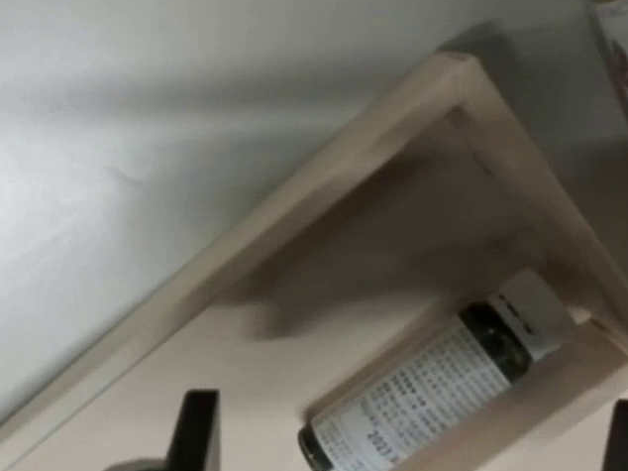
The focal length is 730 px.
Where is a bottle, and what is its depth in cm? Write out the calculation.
Pixel: (464, 366)
Endpoints: (411, 349), (462, 420)
Span in the image = sqrt((462 - 411)^2 + (420 - 349)^2) = 87 px
Physical span: about 2.3 cm
Distance = focal length * physical span / span in the image = 730 * 2.3 / 87 = 19.3 cm
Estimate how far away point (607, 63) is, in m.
0.18
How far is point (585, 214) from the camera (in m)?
0.20
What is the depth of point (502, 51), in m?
0.18
